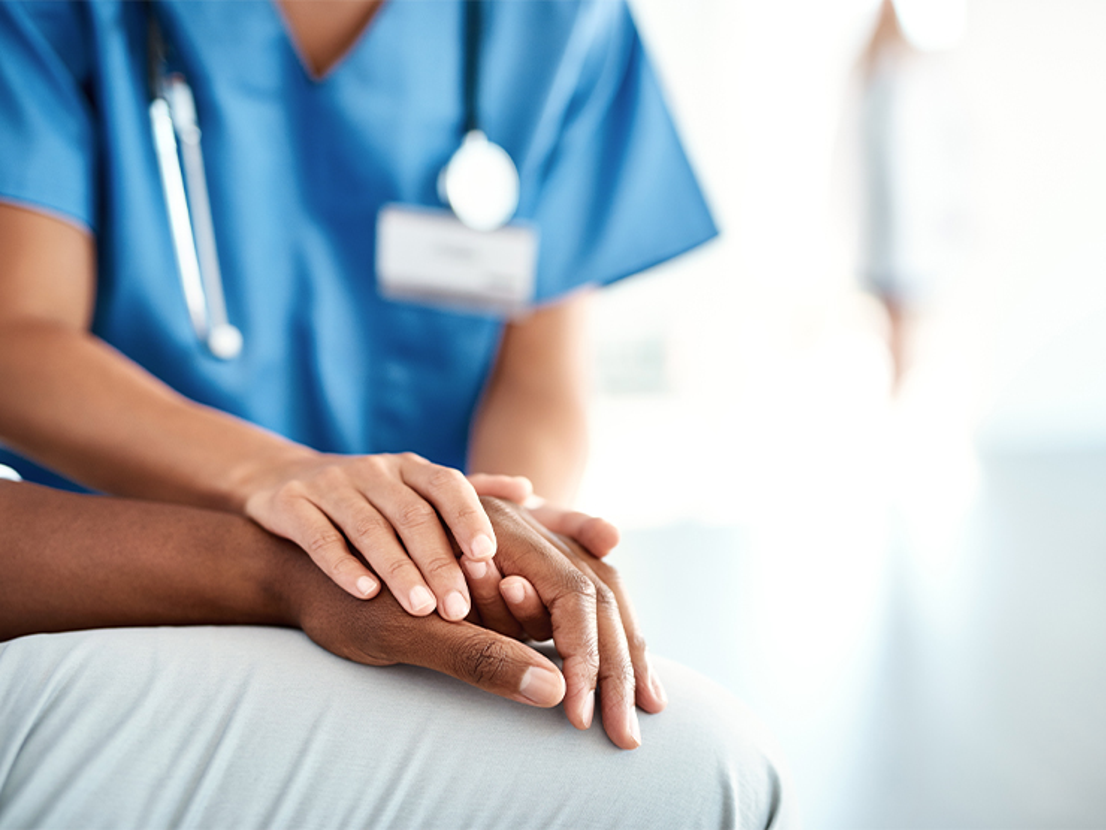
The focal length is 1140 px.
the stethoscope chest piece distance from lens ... 549mm
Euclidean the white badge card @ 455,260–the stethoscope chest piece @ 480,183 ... 39mm
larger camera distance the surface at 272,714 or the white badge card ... The white badge card
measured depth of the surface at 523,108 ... 561mm
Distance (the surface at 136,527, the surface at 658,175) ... 339mm
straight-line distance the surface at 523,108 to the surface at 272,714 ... 335mm
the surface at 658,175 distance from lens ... 608mm
